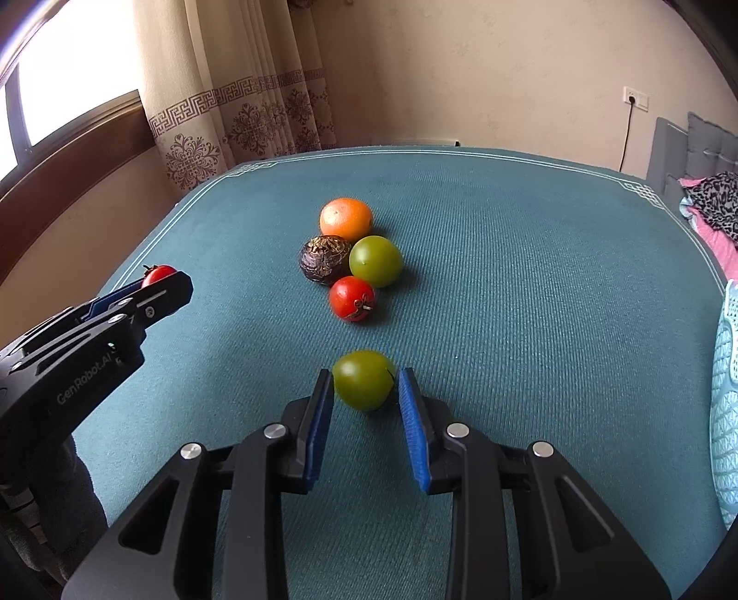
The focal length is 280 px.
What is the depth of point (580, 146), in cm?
90.4
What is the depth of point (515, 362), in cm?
14.0
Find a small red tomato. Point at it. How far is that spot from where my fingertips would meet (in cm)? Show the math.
Where the fingertips would meet: at (369, 383), depth ~ 12.9 cm
Small red tomato: at (352, 298), depth ~ 16.2 cm
Ahead = object depth - fingertip depth = 16.2 - 12.9 = 3.3 cm
Right of the fingertips ~ -0.9 cm
Down from the fingertips ~ -4.0 cm
Straight-line distance = sqrt(ahead**2 + right**2 + down**2) = sqrt(3.3**2 + (-0.9)**2 + (-4.0)**2) = 5.3 cm
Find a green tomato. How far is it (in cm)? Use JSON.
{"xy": [363, 380], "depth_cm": 11.7}
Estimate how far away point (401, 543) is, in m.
0.090
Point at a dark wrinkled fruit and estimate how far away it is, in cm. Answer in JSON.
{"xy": [325, 260], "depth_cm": 19.0}
